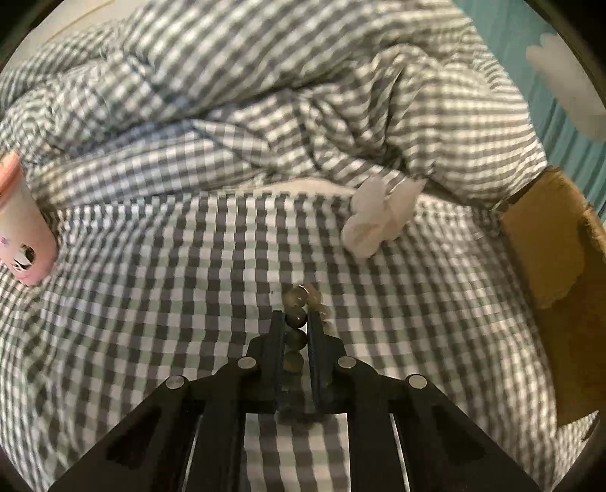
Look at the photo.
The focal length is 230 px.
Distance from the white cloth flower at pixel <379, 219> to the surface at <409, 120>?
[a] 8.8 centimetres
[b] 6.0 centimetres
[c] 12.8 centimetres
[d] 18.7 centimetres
[c]

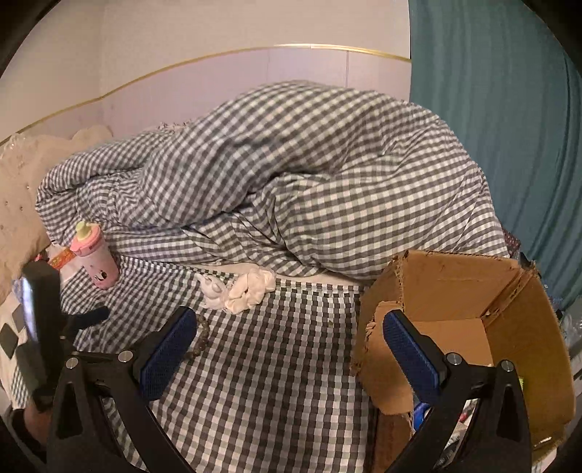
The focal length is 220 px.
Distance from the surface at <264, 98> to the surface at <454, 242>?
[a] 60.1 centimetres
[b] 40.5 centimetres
[b]

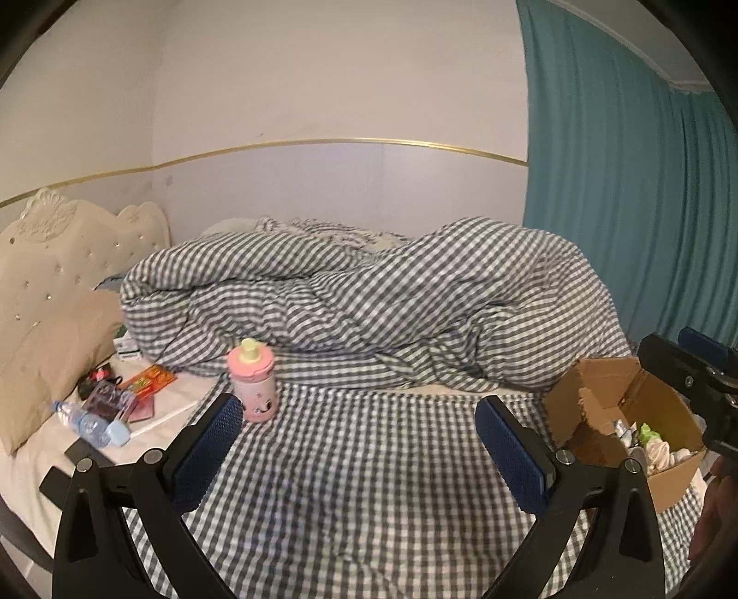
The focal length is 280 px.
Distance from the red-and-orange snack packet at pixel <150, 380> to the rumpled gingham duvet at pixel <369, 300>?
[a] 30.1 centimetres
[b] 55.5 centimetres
[b]

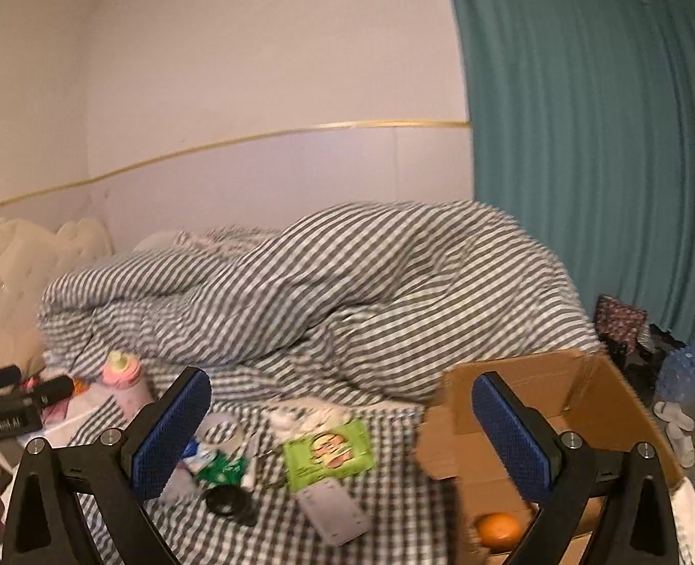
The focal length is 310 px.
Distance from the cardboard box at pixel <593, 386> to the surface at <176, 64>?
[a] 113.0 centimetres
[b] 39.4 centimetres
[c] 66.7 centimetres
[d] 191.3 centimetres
[d]

